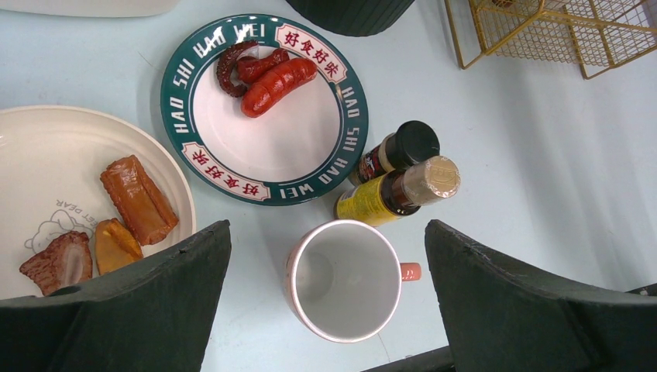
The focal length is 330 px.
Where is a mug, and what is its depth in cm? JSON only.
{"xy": [345, 277], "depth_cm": 29.7}
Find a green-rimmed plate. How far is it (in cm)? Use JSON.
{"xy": [274, 159], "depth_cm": 32.9}
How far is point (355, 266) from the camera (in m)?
0.28
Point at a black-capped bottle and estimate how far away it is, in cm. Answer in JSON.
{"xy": [411, 145], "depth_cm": 26.5}
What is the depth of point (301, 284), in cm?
31.0
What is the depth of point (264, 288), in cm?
30.5
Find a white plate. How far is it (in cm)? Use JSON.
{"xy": [62, 142], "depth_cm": 26.9}
